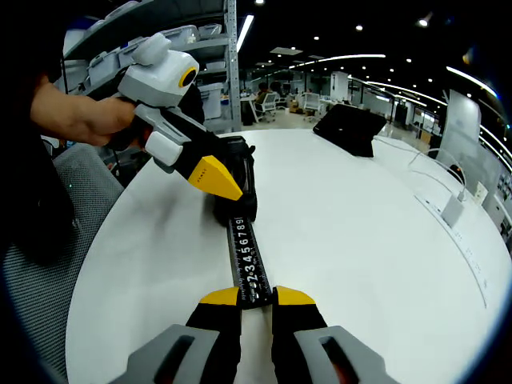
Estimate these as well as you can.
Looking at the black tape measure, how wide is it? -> 2.4 cm or so.
